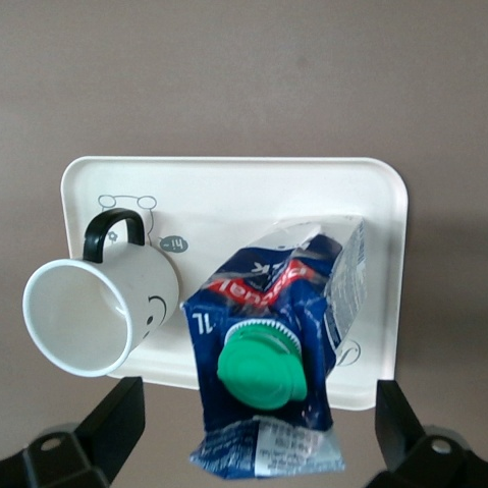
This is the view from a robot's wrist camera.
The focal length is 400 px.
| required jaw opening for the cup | 8 centimeters. |
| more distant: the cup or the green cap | The cup. |
